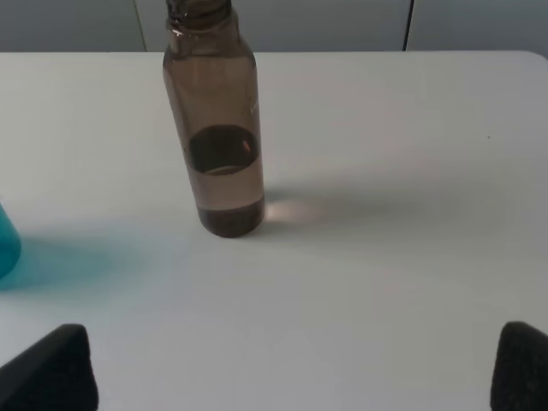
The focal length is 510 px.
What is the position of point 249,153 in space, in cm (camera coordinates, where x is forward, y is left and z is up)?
(40.3, 1.8, 4.3)

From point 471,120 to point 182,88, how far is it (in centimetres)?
34.2

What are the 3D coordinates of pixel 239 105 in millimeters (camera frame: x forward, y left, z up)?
(367, 23, 74)

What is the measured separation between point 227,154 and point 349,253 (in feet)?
0.462

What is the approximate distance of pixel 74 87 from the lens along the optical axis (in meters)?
0.623

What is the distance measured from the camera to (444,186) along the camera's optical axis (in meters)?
0.496

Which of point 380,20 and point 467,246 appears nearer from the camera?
point 467,246

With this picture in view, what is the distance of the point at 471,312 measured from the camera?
407mm

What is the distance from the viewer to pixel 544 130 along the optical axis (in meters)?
0.541

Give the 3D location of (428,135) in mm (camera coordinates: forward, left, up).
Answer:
(544, -164, 77)

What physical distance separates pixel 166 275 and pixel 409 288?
8.01 inches

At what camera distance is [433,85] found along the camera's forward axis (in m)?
0.600

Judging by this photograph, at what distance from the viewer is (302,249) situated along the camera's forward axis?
0.453 m

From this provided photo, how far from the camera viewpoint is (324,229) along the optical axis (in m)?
0.466

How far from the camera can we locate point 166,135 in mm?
560

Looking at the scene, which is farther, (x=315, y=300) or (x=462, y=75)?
(x=462, y=75)

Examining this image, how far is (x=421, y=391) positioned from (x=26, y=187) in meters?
0.408

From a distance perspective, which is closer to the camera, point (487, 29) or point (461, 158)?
point (461, 158)

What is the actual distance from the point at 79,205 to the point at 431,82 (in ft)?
1.343

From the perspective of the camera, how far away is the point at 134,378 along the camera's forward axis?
1.249 ft

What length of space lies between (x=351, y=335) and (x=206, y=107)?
0.662 ft
